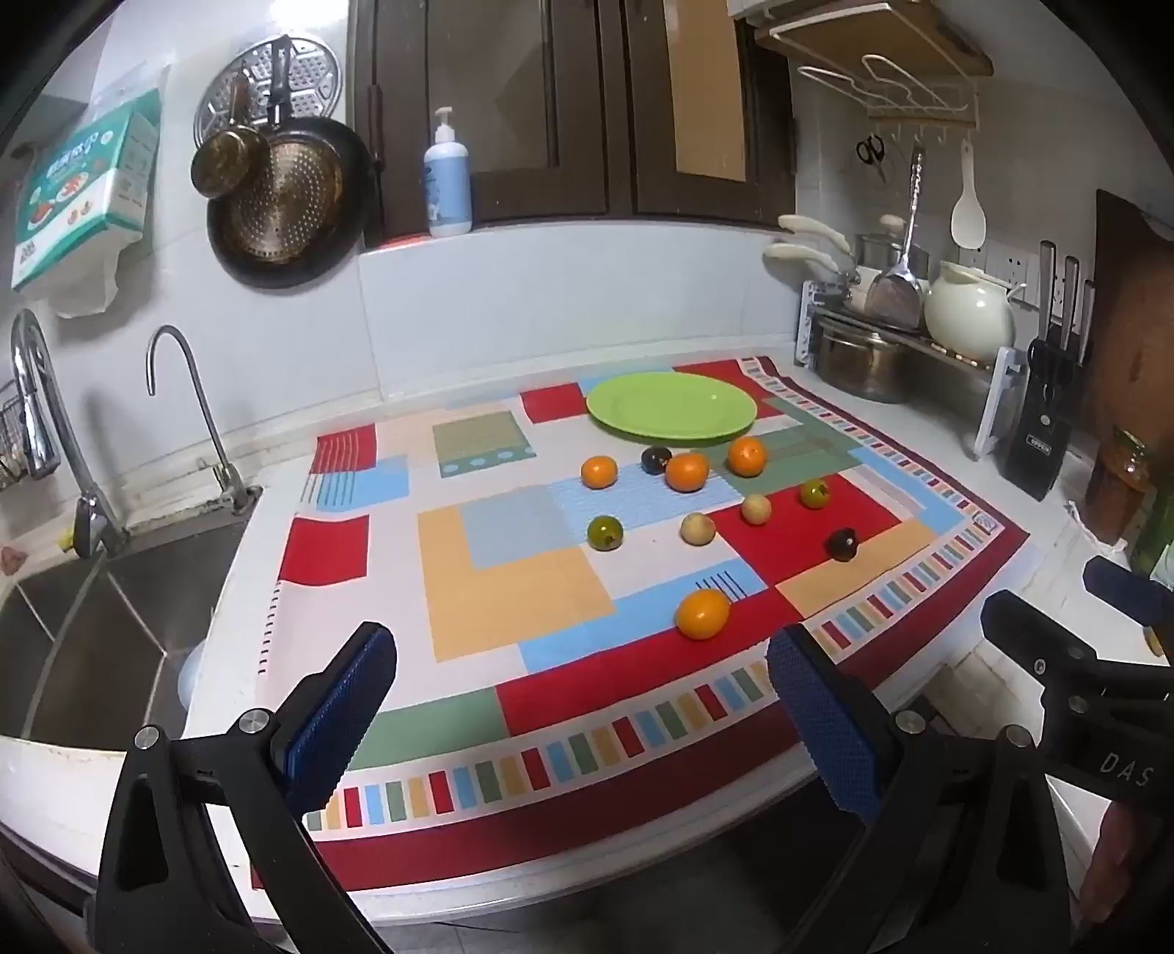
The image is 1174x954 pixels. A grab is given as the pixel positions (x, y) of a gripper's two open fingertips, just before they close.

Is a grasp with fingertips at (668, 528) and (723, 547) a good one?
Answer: Yes

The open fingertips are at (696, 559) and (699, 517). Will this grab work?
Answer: Yes

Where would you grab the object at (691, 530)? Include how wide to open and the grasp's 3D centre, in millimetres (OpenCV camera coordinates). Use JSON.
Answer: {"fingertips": [[671, 532], [722, 539]], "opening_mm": 42, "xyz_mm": [94, 31, 360]}

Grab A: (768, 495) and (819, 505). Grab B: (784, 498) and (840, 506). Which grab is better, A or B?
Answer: B

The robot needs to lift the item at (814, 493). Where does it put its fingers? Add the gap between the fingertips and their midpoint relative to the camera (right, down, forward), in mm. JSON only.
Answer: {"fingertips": [[787, 496], [837, 507]], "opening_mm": 52, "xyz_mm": [220, 4, 389]}

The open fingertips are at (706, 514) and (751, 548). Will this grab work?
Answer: No

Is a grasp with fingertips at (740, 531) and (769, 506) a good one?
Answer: Yes

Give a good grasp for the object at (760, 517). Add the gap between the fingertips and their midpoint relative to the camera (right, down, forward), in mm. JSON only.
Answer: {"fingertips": [[729, 503], [775, 535]], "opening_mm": 56, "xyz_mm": [149, 19, 374]}

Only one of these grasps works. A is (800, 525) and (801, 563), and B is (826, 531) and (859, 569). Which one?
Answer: B

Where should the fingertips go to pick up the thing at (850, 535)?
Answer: [[814, 540], [867, 561]]

